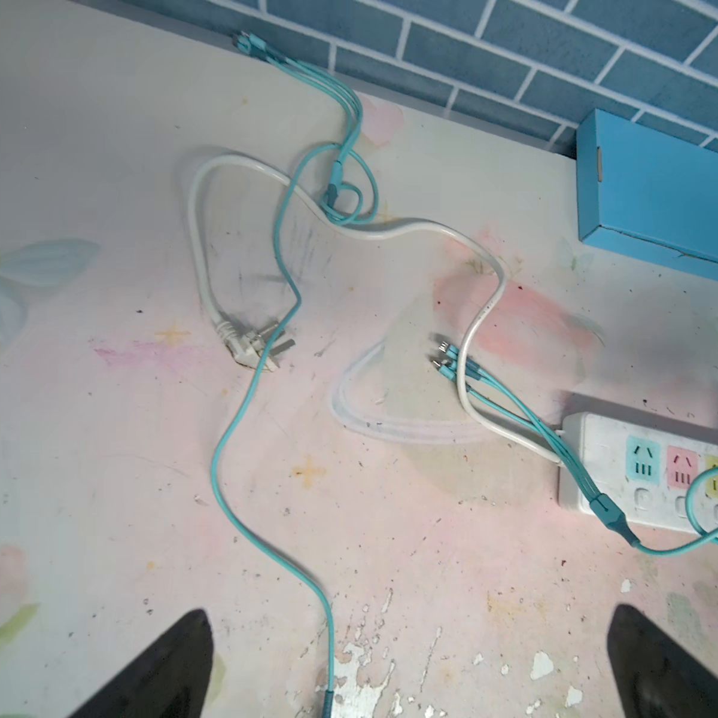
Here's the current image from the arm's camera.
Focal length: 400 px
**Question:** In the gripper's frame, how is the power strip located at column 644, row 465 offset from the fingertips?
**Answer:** 19.6 centimeters right, 12.0 centimeters down and 20.9 centimeters forward

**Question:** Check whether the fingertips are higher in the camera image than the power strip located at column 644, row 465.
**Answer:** nope

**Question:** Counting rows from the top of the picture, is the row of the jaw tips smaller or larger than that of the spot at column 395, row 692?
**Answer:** smaller

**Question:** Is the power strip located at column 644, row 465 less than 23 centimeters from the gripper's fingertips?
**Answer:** nope

